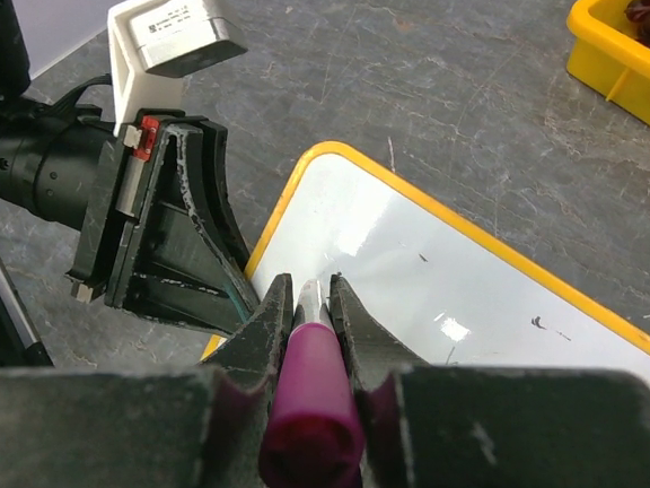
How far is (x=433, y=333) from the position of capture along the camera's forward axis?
19.9 centimetres

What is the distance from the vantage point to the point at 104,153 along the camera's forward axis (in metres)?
0.195

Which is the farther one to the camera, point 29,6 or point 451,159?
point 29,6

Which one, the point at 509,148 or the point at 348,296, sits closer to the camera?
the point at 348,296

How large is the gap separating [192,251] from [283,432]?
0.173 m

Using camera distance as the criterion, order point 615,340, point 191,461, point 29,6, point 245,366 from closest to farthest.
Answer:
1. point 191,461
2. point 245,366
3. point 615,340
4. point 29,6

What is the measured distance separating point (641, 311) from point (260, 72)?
38.0cm

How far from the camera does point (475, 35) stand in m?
0.415

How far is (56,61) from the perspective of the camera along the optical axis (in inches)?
19.34

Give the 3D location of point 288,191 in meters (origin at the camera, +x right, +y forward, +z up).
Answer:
(-0.019, 0.233, 0.028)

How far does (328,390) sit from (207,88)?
1.400 feet

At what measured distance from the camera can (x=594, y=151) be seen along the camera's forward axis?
0.352 m

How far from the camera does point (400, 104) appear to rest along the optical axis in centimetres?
39.7

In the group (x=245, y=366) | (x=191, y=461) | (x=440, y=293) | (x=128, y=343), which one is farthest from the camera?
(x=128, y=343)

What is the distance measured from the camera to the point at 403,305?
0.674 ft

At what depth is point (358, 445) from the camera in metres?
0.063

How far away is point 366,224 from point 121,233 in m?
0.121

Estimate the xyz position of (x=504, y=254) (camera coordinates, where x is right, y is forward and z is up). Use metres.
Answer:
(0.073, 0.180, -0.004)

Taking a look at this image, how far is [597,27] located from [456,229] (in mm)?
250

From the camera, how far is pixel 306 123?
404mm

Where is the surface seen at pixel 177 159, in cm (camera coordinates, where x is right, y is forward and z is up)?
(-6.7, 20.0, 3.8)

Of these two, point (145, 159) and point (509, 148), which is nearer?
point (145, 159)

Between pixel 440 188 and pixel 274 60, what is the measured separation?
0.712ft
